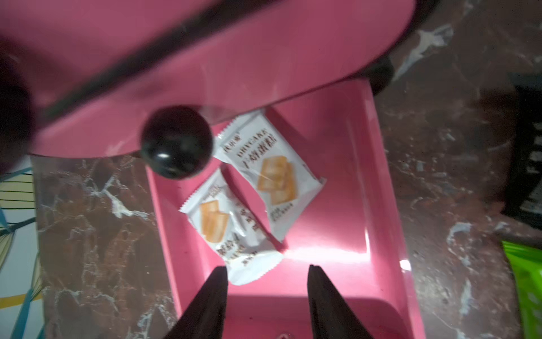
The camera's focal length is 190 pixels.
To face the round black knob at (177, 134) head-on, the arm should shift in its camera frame up.
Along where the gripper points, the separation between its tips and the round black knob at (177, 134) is 10mm.
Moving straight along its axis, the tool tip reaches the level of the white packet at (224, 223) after 55mm.
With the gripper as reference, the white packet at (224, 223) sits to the left.
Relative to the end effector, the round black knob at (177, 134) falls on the left.
